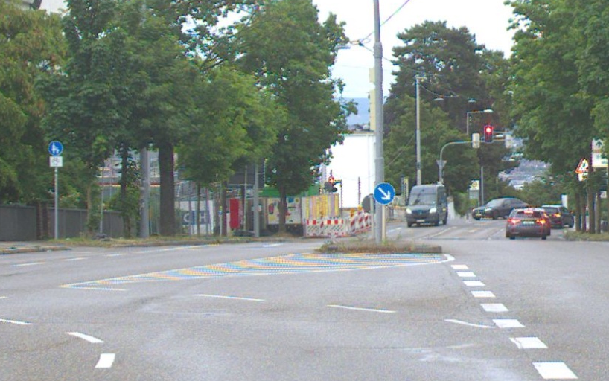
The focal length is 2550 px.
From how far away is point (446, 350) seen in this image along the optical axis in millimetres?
20975

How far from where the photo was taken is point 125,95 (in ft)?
242

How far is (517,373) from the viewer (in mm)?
18656

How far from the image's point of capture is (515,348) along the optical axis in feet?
69.8

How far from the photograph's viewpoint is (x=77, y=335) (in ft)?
75.5

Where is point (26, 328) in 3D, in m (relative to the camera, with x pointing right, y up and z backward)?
(-2.61, -1.28, -24.06)

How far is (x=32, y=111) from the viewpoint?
77455 millimetres

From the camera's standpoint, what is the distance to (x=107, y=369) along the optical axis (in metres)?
19.4

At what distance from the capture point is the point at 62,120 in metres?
78.7

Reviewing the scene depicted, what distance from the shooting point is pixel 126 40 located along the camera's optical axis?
73.5m
